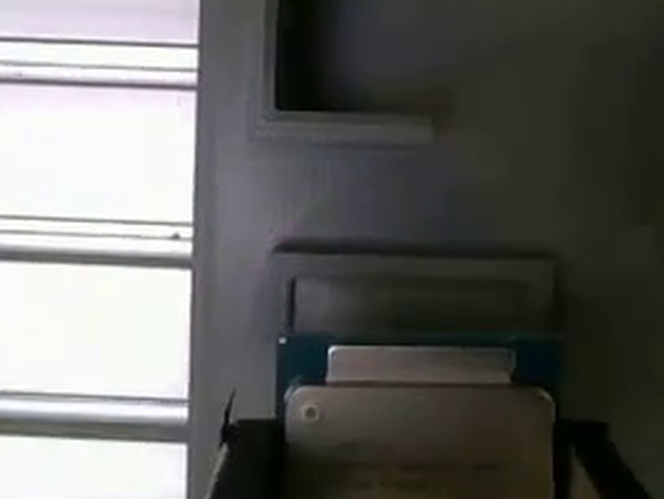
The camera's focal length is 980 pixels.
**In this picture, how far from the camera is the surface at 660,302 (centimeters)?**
About 21.1 centimeters from the camera.

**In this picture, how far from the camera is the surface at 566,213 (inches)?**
Close to 8.2 inches.

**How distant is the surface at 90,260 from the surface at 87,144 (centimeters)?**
The distance is about 2.6 centimeters.

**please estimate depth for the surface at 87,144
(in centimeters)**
Roughly 21.7 centimeters from the viewpoint.

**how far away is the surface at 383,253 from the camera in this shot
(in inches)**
It's 8.3 inches away.

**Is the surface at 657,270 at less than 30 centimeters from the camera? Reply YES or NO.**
YES.

